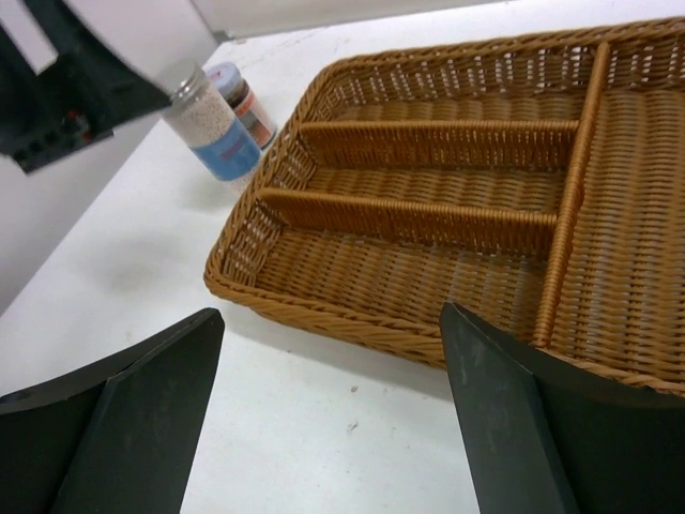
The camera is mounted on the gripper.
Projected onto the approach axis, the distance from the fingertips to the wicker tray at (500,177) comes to 203 mm.
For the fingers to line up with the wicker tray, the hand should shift 139 mm right.
